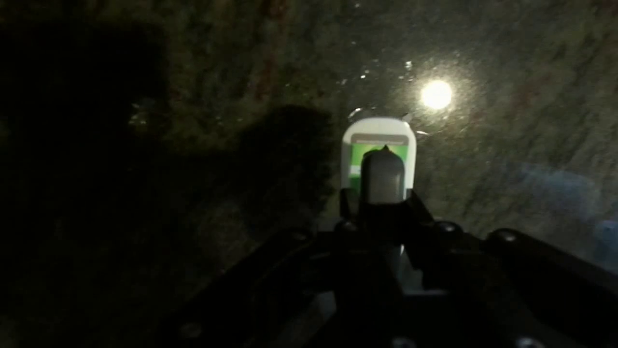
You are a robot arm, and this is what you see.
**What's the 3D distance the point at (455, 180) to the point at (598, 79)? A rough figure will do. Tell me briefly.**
Approximately 5 in.

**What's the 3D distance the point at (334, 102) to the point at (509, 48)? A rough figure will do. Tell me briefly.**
Approximately 5 in.

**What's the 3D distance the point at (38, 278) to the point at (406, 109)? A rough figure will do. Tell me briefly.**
Approximately 12 in.

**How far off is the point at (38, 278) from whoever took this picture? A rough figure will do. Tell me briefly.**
Close to 11 in.

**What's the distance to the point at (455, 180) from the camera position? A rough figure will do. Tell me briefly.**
Estimated at 11 in.

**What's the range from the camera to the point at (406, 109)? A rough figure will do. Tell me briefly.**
That's 11 in.

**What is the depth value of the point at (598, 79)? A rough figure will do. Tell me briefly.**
Its depth is about 11 in.

